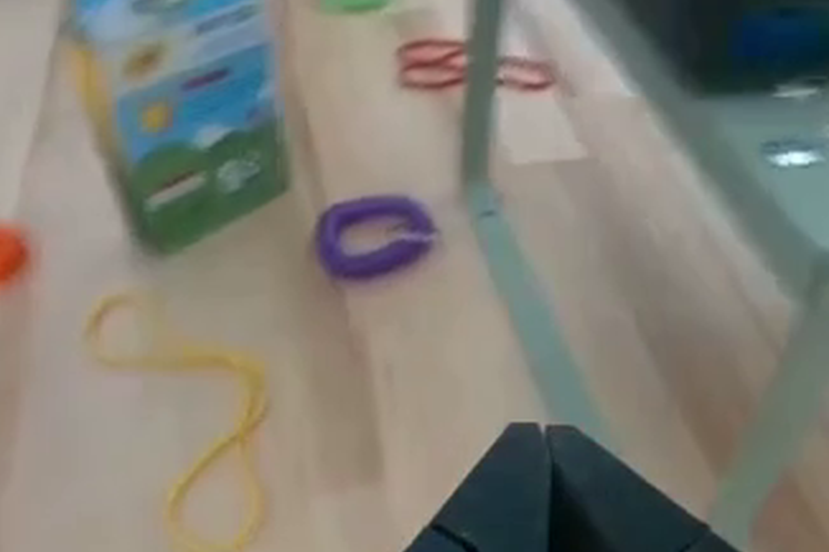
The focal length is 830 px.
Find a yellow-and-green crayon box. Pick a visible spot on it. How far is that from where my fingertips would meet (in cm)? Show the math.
Where the fingertips would meet: pixel (555, 455), depth ≈ 10.9 cm
Yellow-and-green crayon box: pixel (169, 26), depth ≈ 30.9 cm
Ahead = object depth - fingertip depth = 30.9 - 10.9 = 20.0 cm
Right of the fingertips ≈ -12.6 cm
Down from the fingertips ≈ -12.7 cm
Total distance = √(ahead² + right² + down²) = √(20.0² + (-12.6)² + (-12.7)²) = 26.8 cm
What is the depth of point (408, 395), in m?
0.307
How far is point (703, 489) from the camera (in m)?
0.281
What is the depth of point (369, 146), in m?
0.419
